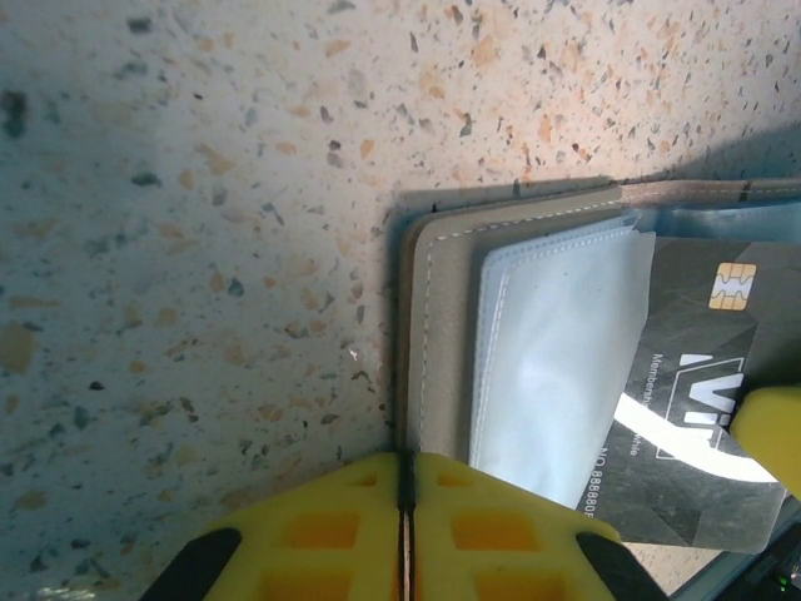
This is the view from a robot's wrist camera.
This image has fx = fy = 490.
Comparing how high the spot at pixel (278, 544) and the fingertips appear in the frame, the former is lower.
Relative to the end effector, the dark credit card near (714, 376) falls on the right.
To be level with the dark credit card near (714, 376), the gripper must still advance 3cm.
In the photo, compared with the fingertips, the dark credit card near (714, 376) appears higher.
